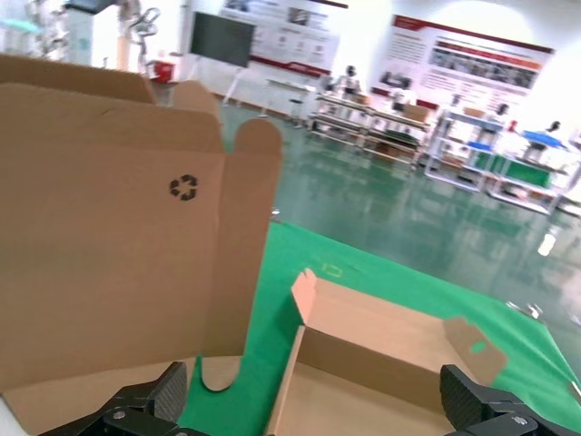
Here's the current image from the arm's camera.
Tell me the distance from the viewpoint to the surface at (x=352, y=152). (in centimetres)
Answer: I'd estimate 548.9 centimetres.
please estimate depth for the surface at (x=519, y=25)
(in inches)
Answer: Depth: 197.8 inches.
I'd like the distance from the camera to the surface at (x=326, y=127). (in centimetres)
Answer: Maybe 584.6 centimetres.
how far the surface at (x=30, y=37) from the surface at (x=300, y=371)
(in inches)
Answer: My estimate is 226.4 inches.
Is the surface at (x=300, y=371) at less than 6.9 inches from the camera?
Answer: Nope
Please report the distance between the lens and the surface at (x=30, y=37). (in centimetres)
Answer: It's about 442.8 centimetres away.
